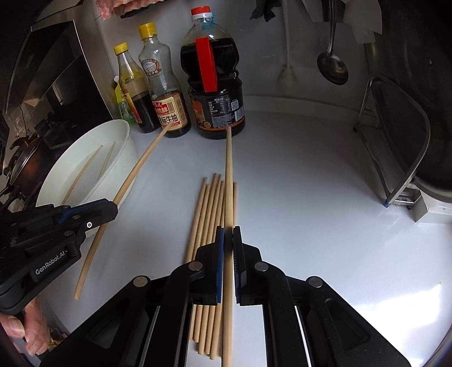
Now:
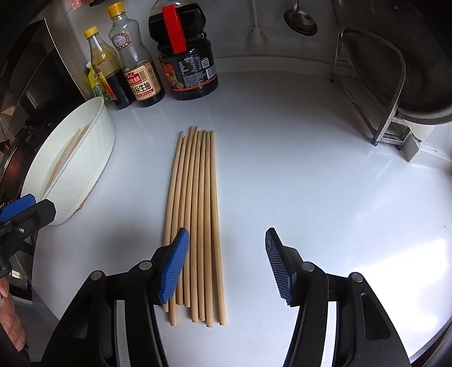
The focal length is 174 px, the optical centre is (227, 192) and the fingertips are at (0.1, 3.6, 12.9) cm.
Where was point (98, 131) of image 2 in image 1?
[123, 154]
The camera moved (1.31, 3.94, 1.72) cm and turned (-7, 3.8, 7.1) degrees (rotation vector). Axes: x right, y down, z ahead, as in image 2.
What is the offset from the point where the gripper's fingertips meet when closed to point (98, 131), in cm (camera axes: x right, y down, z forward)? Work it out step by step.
Same point in image 1: (123, 154)
Lens distortion: too large to triangulate
Depth by eye ≈ 20.2 cm
Right of the camera ≈ -20.0 cm
Down from the camera ≈ -9.4 cm
From the fingertips = (right, down, depth) - fingertips = (-20.0, -9.4, 20.2) - (0.1, 3.6, 12.9) = (-20.1, -13.0, 7.3) cm
Between the fingers? no
